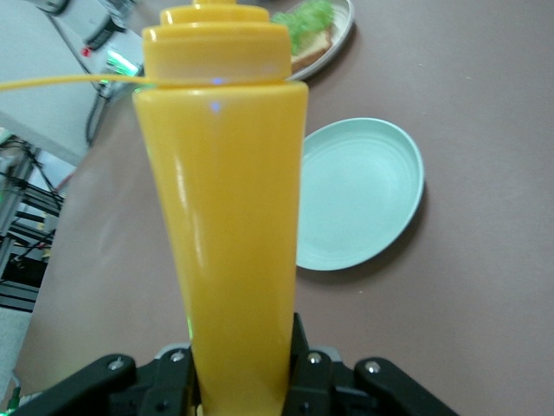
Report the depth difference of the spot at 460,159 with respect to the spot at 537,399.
It's 10.8 centimetres farther away.
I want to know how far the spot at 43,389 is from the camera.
Roughly 57.8 centimetres.
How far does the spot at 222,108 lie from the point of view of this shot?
I'd estimate 6.9 centimetres.
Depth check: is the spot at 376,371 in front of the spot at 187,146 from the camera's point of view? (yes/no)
No.
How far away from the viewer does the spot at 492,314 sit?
The depth is 27.6 centimetres.
